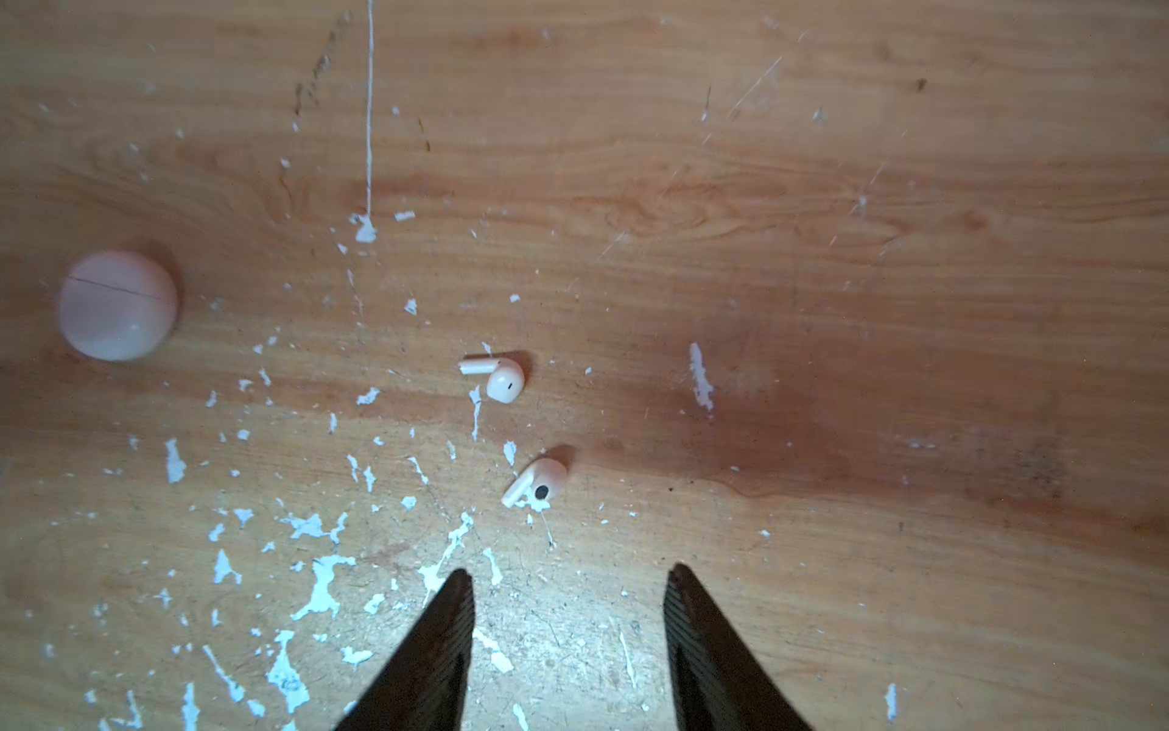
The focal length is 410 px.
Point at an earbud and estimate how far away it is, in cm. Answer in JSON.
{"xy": [505, 384], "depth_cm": 18.0}
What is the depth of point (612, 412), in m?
0.186
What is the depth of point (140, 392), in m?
0.207
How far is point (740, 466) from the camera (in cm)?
17.9
